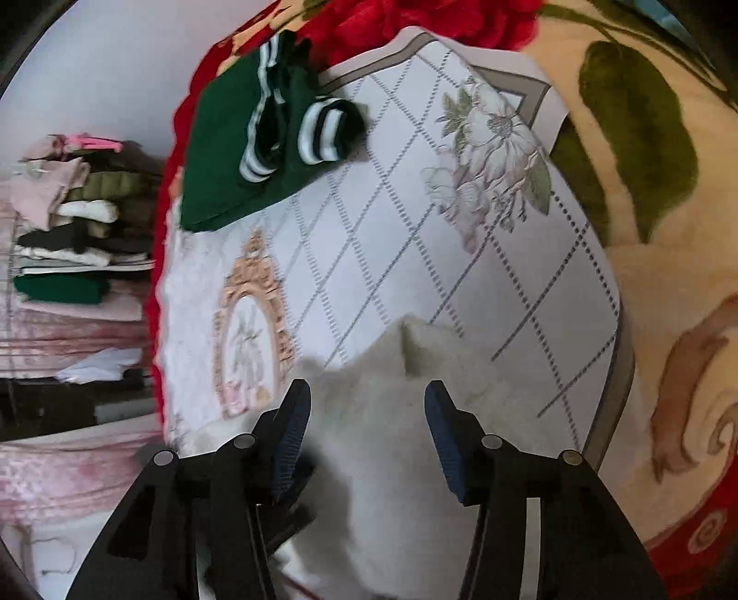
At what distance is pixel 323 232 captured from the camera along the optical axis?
0.791 ft

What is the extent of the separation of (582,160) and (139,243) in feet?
5.423

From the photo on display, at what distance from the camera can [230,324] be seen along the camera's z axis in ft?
1.107

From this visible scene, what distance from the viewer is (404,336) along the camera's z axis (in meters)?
0.193

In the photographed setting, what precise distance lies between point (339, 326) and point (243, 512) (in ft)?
0.602

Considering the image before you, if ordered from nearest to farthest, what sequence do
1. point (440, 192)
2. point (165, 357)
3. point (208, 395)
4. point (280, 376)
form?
point (440, 192) < point (280, 376) < point (208, 395) < point (165, 357)

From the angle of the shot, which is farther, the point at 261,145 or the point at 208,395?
the point at 208,395

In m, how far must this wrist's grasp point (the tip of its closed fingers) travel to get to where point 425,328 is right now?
0.072

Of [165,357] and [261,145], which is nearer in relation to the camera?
[261,145]

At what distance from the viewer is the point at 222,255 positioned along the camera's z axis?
351 millimetres

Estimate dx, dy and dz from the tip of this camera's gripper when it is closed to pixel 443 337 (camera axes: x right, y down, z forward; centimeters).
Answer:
(4.8, -1.9, 5.0)

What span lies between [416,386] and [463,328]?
4.8cm

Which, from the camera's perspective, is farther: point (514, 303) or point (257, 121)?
point (257, 121)

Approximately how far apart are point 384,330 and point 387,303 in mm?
20

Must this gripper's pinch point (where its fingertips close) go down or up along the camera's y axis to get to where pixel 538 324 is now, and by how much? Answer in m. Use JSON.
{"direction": "up", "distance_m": 0.028}

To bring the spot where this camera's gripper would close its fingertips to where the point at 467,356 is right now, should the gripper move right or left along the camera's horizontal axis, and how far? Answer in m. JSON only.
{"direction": "right", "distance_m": 0.062}

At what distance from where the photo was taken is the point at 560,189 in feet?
0.436

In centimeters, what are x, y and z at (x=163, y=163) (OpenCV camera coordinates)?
(-133.4, -95.7, 128.7)

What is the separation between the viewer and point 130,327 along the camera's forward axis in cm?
122.9

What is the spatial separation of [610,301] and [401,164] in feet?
0.571

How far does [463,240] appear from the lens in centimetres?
17.1

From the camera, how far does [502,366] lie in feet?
0.520

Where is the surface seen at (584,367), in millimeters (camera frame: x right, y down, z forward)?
(127, 33, 129)

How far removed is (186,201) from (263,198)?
151 millimetres

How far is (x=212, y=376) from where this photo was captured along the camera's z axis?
37.7cm

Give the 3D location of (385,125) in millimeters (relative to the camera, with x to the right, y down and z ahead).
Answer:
(14, -157, 202)

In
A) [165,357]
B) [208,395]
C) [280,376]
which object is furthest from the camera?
[165,357]
